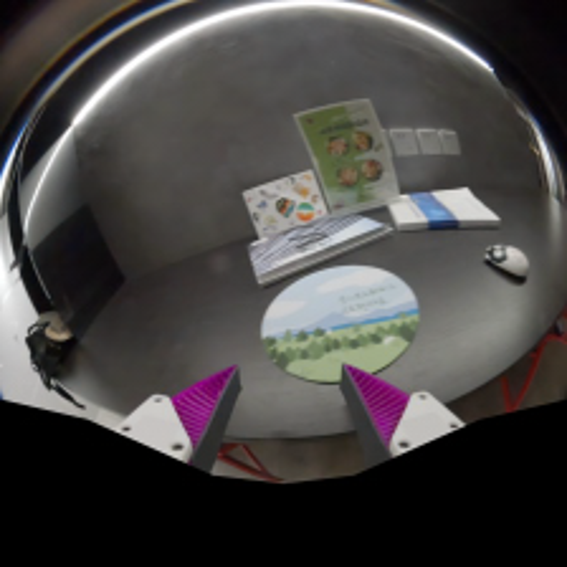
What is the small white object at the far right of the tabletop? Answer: It is a computer mouse.
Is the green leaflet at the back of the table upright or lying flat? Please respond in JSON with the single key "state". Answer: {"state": "upright"}
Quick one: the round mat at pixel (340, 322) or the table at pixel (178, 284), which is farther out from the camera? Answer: the table
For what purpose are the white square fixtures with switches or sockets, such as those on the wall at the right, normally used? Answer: Such fixtures are normally used to control or supply electricity in a room.
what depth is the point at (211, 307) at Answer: about 416 mm
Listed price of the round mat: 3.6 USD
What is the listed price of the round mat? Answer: The listed price of the round mat is 3.6 USD.
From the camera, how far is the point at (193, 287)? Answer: about 529 mm
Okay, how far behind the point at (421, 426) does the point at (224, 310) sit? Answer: about 332 mm
